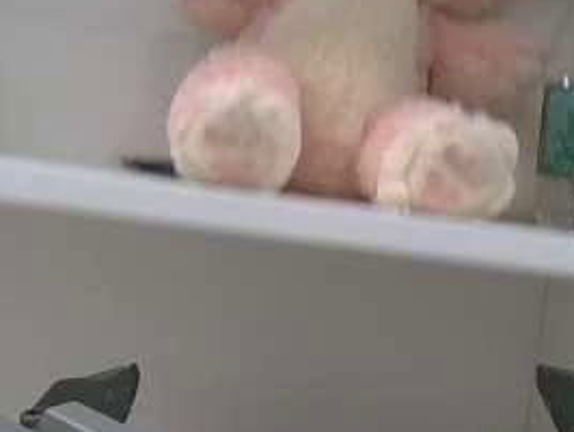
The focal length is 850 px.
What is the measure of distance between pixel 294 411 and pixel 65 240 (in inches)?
8.46

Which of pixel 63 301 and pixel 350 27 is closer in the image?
pixel 350 27

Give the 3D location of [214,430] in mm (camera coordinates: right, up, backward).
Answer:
(-55, -162, -645)

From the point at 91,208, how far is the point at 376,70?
23.8 cm

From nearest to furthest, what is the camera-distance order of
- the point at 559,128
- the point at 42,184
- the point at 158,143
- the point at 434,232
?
1. the point at 42,184
2. the point at 434,232
3. the point at 559,128
4. the point at 158,143

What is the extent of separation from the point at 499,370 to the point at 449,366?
3.9cm

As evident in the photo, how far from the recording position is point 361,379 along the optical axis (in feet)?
2.118

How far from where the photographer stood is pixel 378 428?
2.127 ft

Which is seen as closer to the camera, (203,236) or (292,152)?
(292,152)

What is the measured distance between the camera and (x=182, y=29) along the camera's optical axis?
62.5 cm

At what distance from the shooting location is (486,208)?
1.432 feet

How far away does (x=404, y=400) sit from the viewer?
648 millimetres

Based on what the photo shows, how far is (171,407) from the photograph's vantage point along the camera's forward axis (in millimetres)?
643

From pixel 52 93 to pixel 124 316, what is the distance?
0.175 meters

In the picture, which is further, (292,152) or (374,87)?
(374,87)

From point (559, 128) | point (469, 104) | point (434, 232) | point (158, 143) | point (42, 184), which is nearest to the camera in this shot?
point (42, 184)

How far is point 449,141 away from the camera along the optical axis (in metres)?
0.427

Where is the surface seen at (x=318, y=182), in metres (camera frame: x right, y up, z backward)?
(0.019, 0.020, -0.505)

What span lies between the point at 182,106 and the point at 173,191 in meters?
0.070

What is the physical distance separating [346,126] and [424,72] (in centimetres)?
7.5

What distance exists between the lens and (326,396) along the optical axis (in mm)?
646

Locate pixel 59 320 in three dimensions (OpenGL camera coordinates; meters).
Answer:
(-0.170, -0.078, -0.638)

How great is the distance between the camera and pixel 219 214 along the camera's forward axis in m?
0.396
